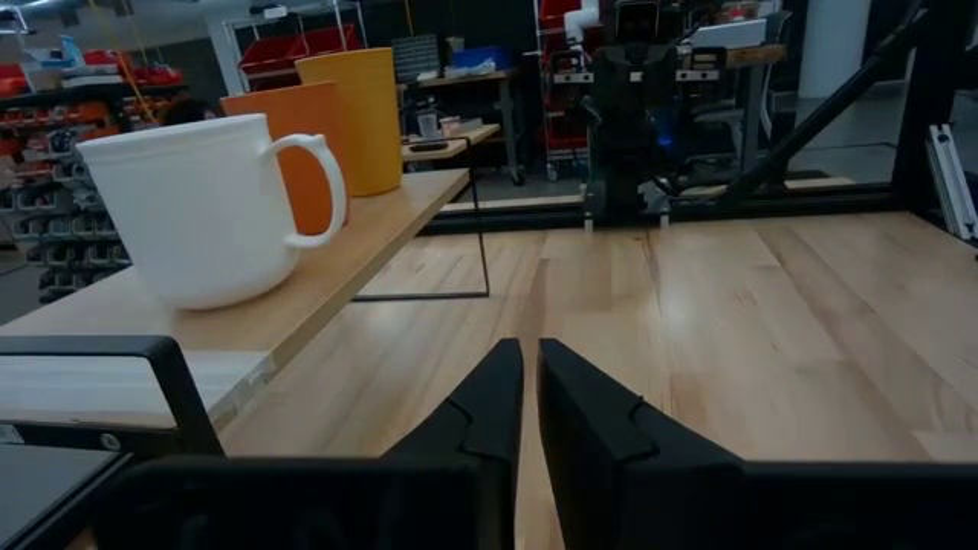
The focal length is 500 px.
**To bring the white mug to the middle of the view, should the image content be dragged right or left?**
right

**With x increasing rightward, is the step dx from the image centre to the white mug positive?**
no

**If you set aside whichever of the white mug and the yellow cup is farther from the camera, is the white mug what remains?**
yes

